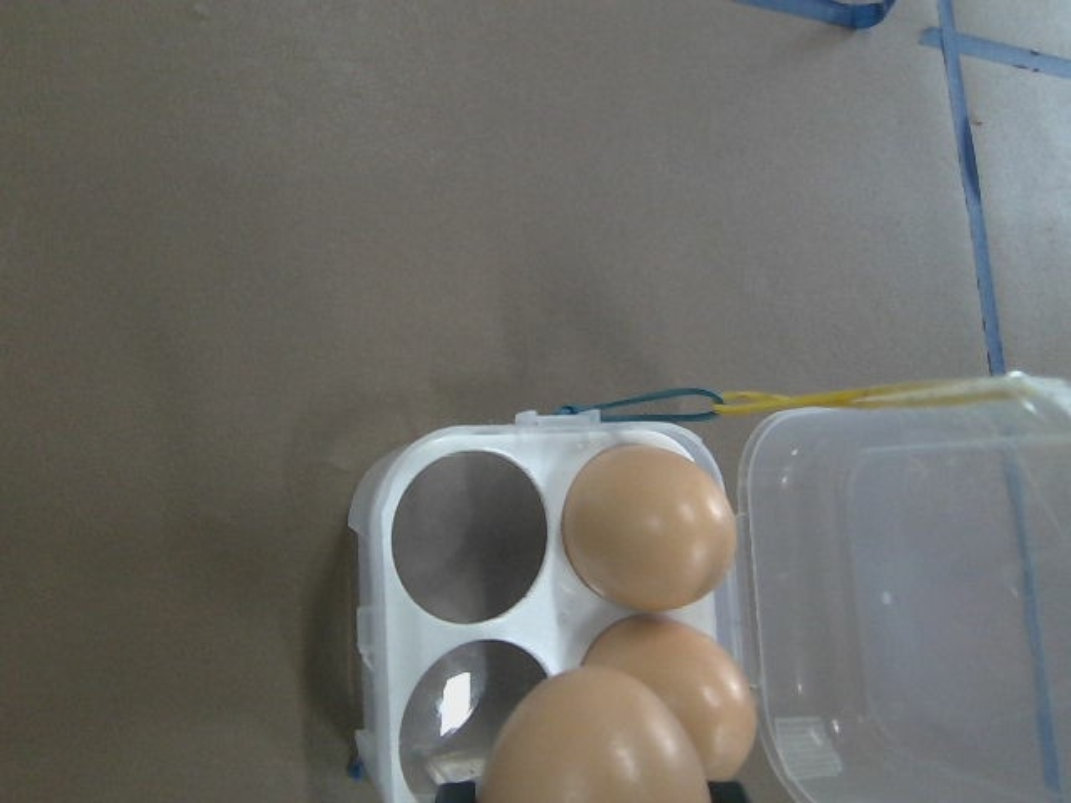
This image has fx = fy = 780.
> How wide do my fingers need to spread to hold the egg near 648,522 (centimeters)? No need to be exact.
4 centimetres.
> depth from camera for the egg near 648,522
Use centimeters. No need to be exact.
19 centimetres.
